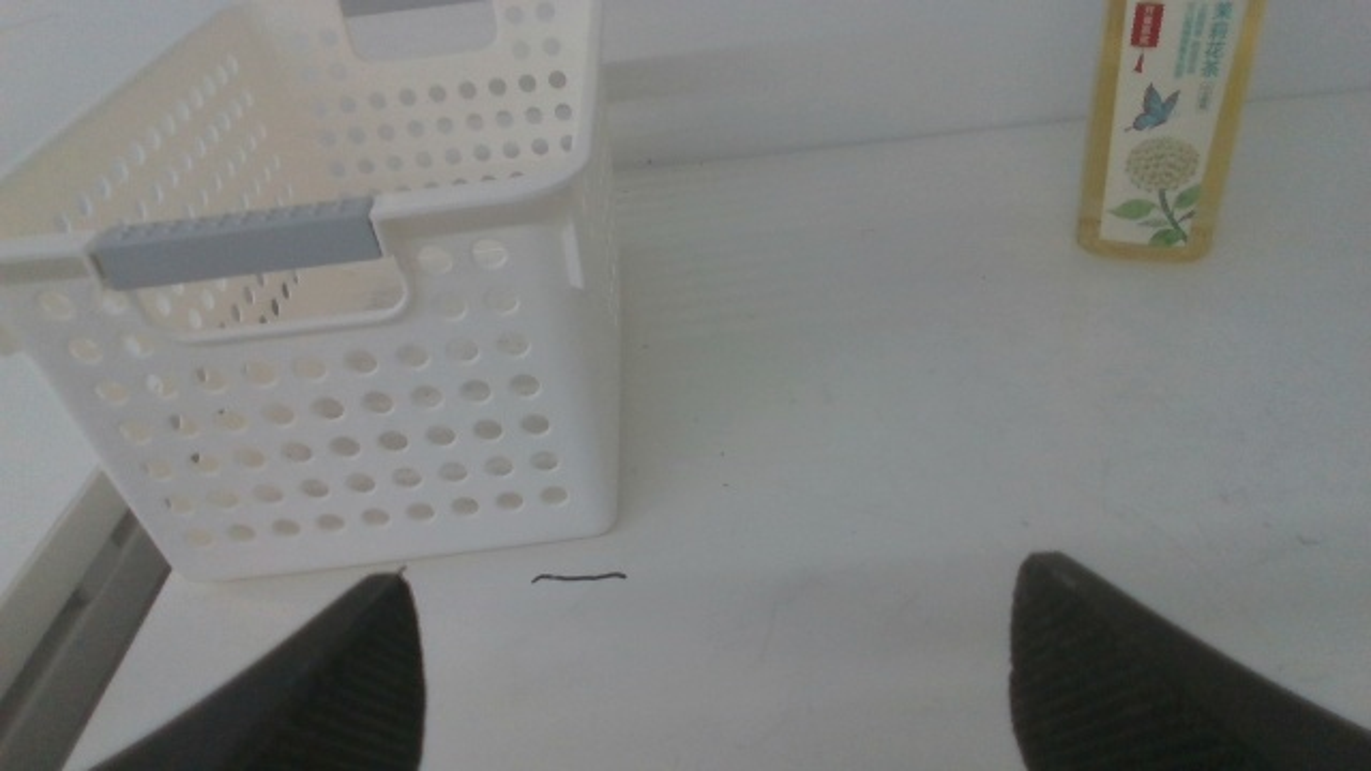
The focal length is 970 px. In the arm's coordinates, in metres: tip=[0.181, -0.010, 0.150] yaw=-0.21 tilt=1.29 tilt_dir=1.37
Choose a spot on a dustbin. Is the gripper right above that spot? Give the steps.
Dustbin: pixel (343, 367)
Spot straight below the gripper: below the picture
Offset right in the picture ≈ -0.102 m
Offset up in the picture ≈ 0.149 m
Picture right, in the arm's axes = (cos(yaw), sin(yaw)) = (cos(-0.21), sin(-0.21)) = (0.978, -0.208)
Picture up, in the arm's axes = (-sin(yaw), cos(yaw)) = (0.208, 0.978)
Move = offset right * picture right + offset up * picture up = -0.102 * (0.978, -0.208) + 0.149 * (0.208, 0.978) = (-0.069, 0.167) m
New position = tip + move = (0.181, -0.010) + (-0.069, 0.167) = (0.112, 0.157) m
Distance to move = sqrt((-0.069)^2 + 0.167^2) = 0.181 m
Lined up (within 0.02 m)? 0.181 >= 0.02, so no
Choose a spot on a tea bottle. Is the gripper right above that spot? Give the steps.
Tea bottle: pixel (1168, 129)
Spot straight below the gripper: below the picture
Offset right in the picture ≈ 0.198 m
Offset up in the picture ≈ 0.310 m
Picture right, in the arm's axes = (cos(yaw), sin(yaw)) = (cos(-0.21), sin(-0.21)) = (0.978, -0.208)
Picture up, in the arm's axes = (-sin(yaw), cos(yaw)) = (0.208, 0.978)
Move = offset right * picture right + offset up * picture up = 0.198 * (0.978, -0.208) + 0.310 * (0.208, 0.978) = (0.258, 0.262) m
New position = tip + move = (0.181, -0.010) + (0.258, 0.262) = (0.439, 0.252) m
Distance to move = sqrt(0.258^2 + 0.262^2) = 0.368 m
Lined up (within 0.02 m)? 0.368 >= 0.02, so no
